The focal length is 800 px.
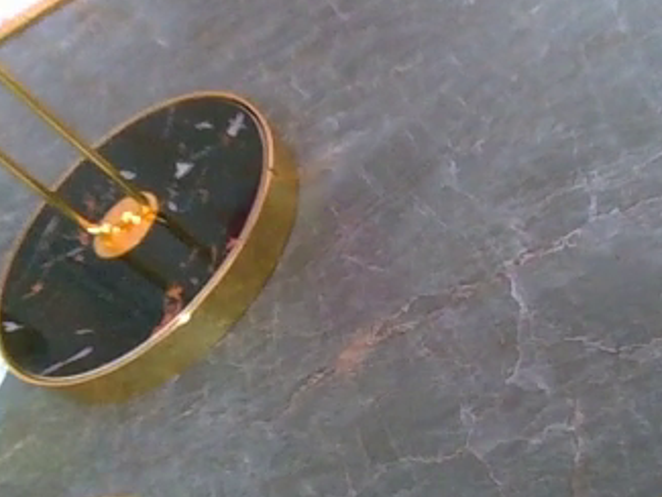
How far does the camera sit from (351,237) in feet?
1.022

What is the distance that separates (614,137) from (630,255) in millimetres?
50

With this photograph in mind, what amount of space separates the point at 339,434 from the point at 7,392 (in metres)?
0.187

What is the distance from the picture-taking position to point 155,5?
53.2 cm

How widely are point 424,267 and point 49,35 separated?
42.9cm

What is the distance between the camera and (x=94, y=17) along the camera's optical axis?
0.575 meters

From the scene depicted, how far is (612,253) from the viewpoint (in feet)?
0.801

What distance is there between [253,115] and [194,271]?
8.4cm

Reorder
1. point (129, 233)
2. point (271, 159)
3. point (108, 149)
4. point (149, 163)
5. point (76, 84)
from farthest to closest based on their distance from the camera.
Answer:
point (76, 84)
point (108, 149)
point (149, 163)
point (129, 233)
point (271, 159)

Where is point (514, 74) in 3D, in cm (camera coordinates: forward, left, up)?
(31.3, -7.4, 7.0)

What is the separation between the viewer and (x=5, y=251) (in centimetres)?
45.1

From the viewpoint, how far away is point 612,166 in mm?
263

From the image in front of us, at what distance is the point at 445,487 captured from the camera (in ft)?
0.760

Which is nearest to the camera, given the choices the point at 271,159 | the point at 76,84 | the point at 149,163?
the point at 271,159

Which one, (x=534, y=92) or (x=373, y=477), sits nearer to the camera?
(x=373, y=477)

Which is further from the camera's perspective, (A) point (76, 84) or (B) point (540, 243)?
(A) point (76, 84)

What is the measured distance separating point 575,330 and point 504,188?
0.067 meters

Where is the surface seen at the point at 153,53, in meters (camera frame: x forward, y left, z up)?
(0.492, 0.107, 0.118)

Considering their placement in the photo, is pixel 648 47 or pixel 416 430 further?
pixel 648 47

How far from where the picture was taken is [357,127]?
0.347 meters

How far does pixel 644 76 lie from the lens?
0.277m

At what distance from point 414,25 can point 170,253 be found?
15.3 centimetres

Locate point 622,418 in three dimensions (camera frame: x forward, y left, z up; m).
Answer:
(0.214, -0.080, -0.047)
